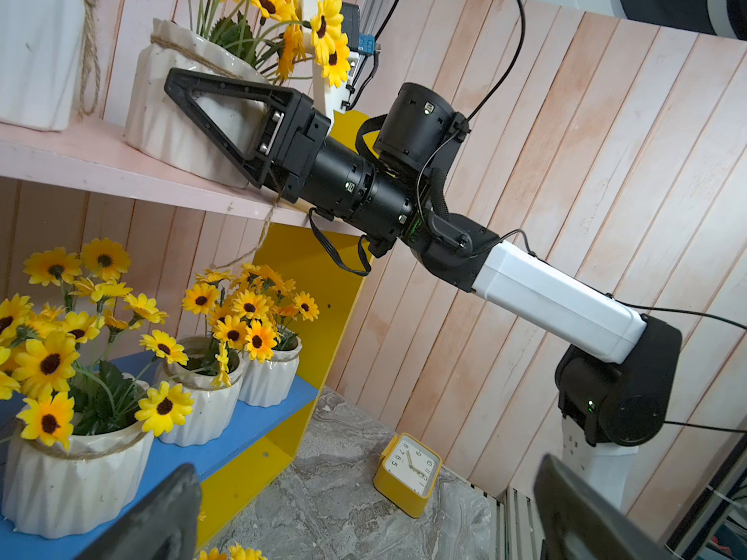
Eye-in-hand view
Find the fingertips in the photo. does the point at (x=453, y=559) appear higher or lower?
lower

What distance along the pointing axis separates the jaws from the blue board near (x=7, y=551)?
64 millimeters

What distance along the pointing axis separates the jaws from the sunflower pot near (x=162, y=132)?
167 millimeters

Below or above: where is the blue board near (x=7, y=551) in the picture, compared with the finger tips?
below

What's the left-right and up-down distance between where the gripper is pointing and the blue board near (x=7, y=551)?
244 millimeters to the left, 169 millimeters down

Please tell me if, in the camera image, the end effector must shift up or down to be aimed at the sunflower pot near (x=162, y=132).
up

